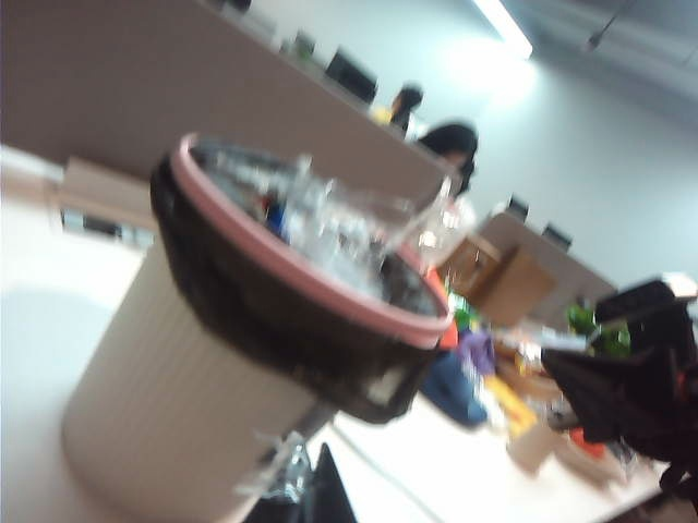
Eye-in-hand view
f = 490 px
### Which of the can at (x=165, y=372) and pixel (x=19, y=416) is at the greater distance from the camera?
pixel (x=19, y=416)

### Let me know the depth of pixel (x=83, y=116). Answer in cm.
70.1

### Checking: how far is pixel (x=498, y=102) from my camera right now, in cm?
604.5

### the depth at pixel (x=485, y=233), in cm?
140.9

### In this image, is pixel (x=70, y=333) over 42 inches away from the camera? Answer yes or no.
no

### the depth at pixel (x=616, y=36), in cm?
461.5

